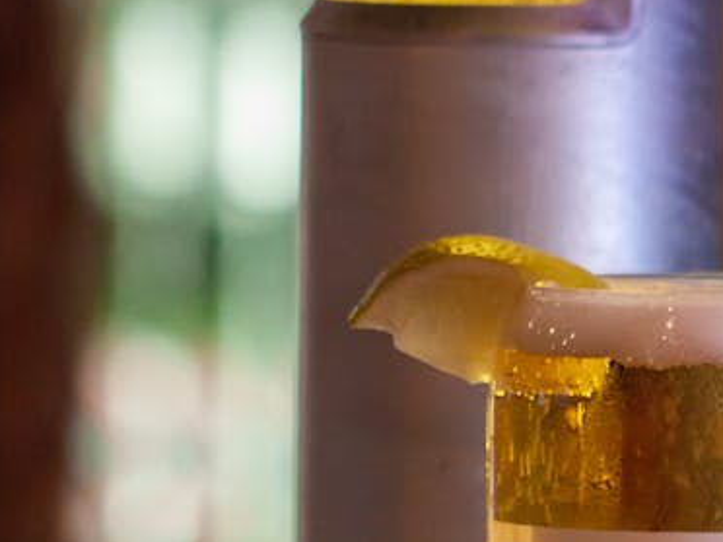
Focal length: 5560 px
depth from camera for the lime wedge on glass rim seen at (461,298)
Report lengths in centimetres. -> 88.0cm
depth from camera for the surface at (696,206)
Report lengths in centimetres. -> 97.3cm
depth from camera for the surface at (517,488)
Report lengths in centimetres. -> 85.9cm
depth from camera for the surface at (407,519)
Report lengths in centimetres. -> 95.6cm
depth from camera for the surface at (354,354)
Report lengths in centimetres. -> 96.2cm
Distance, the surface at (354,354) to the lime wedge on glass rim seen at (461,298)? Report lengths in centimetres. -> 8.5cm
